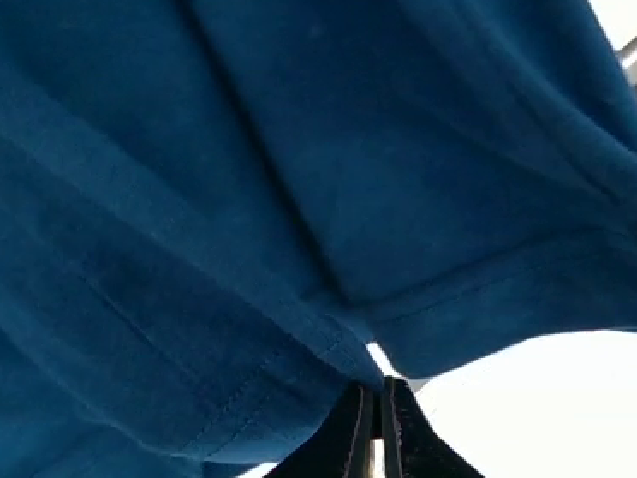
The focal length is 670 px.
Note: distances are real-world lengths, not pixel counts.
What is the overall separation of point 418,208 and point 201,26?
65 mm

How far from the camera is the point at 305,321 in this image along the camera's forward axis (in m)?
0.149

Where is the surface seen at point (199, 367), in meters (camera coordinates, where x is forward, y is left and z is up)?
(0.160, 0.028, -0.030)

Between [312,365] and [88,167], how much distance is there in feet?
0.213

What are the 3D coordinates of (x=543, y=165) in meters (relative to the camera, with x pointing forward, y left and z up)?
(0.138, -0.047, 0.015)

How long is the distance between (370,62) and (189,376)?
83mm

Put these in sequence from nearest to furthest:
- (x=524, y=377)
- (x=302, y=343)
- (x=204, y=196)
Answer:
(x=302, y=343), (x=204, y=196), (x=524, y=377)

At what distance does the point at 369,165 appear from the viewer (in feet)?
0.533

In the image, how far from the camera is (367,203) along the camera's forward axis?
0.165 m

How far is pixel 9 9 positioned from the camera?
15.4cm

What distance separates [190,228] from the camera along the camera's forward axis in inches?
6.16

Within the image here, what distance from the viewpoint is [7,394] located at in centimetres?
16.6

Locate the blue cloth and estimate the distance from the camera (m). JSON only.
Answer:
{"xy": [178, 167], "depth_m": 0.173}

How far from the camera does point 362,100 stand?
15.9 cm

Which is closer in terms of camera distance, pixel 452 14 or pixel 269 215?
pixel 452 14

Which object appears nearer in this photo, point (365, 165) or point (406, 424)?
point (406, 424)

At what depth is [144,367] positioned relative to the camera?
159mm
